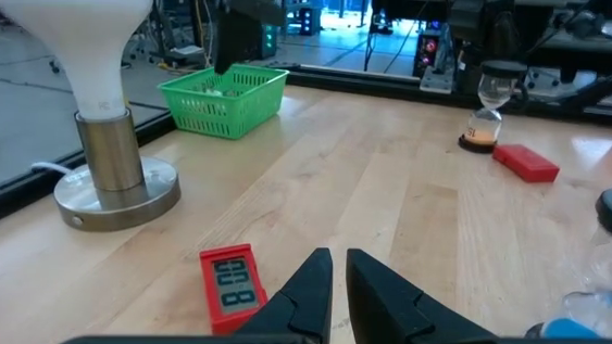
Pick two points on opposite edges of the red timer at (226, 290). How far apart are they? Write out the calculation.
True span ≈ 3.2 cm
Endpoints: (206, 294), (260, 284)
Span in the image = √((260 - 206)² + (294 - 284)²) = 55 px
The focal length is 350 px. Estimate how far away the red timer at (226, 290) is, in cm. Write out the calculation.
Distance = focal length × true span / span in the image = 350 × 3.2 / 55 = 20.4 cm
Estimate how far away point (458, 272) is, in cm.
24.7
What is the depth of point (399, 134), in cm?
46.3
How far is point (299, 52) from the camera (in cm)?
420.1
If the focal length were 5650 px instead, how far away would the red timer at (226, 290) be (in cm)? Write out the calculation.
Distance = focal length × true span / span in the image = 5650 × 3.2 / 55 = 328.7 cm
